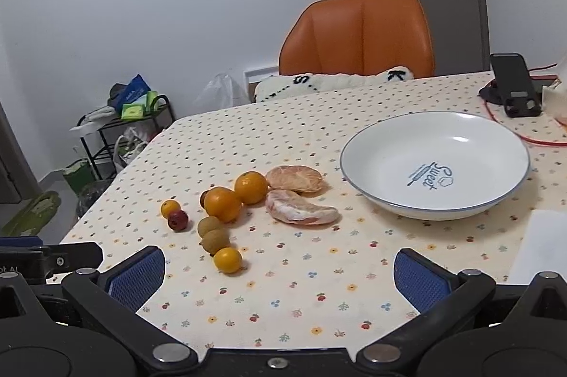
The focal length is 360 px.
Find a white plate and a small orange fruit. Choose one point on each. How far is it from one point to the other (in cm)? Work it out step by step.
White plate: pixel (423, 164), depth ≈ 39.4 cm
Small orange fruit: pixel (249, 186), depth ≈ 40.3 cm
Offset in the image plane ≈ 20.3 cm
Depth offset = 40.3 - 39.4 = 0.9 cm
Distance = √(offset in the image plane² + depth offset²) = √(20.3² + 0.9²) = 20.3 cm
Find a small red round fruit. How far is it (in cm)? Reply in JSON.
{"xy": [177, 220], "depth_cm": 39.3}
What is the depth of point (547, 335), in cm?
5.1
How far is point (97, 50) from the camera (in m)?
1.998
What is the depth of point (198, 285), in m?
0.316
